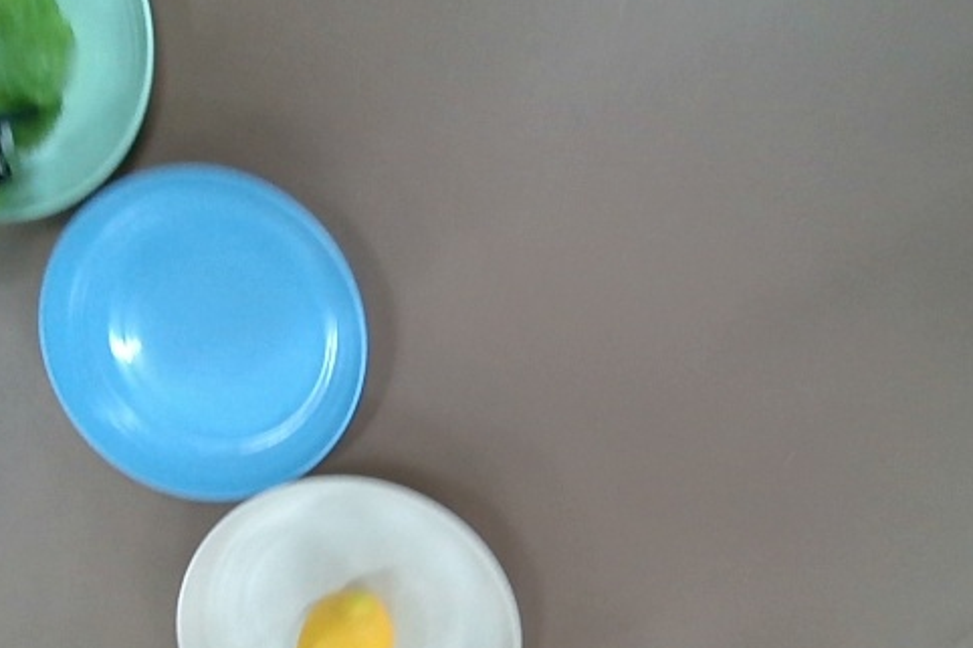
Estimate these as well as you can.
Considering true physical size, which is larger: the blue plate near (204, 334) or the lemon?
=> the blue plate
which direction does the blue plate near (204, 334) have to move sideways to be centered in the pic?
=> right
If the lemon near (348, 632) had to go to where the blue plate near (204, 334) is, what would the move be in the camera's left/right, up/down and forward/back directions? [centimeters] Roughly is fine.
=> left 9cm, up 18cm, forward 1cm
